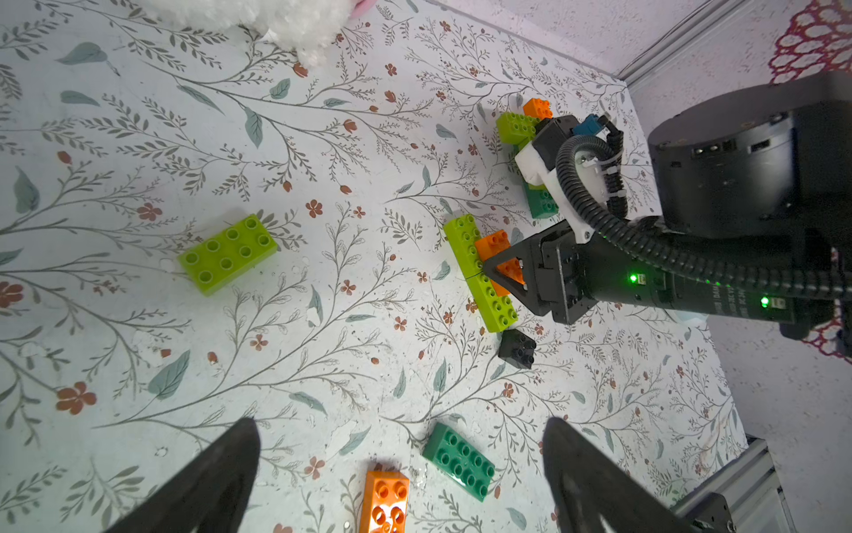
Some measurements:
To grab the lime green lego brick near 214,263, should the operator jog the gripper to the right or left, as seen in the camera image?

left

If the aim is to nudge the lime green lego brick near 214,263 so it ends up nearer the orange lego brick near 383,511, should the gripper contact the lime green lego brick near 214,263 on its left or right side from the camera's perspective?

left

